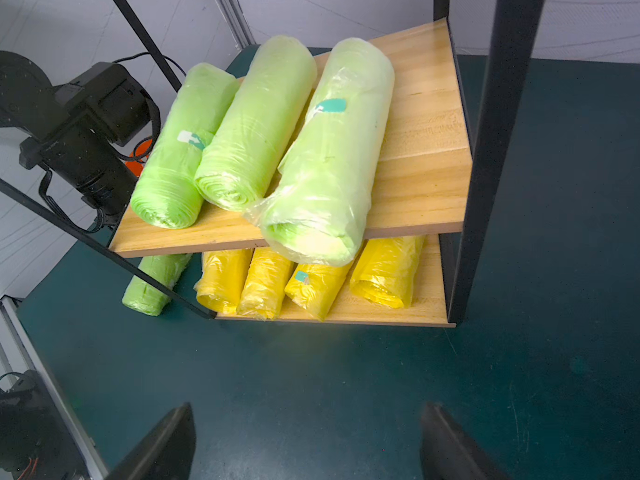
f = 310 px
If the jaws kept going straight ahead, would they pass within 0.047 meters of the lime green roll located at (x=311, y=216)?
yes

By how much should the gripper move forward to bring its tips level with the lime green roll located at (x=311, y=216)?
Something like 0.093 meters.

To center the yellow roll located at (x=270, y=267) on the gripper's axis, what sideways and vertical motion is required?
The sideways and vertical offset from the gripper's axis to the yellow roll located at (x=270, y=267) is 0.031 meters to the left and 0.091 meters down.

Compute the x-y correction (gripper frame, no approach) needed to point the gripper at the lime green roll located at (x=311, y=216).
Move 0.007 meters to the right and 0.029 meters up.

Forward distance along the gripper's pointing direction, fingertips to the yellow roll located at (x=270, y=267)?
About 0.253 meters along the axis.

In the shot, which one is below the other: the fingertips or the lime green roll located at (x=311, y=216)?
The fingertips appear below the lime green roll located at (x=311, y=216) in the shot.

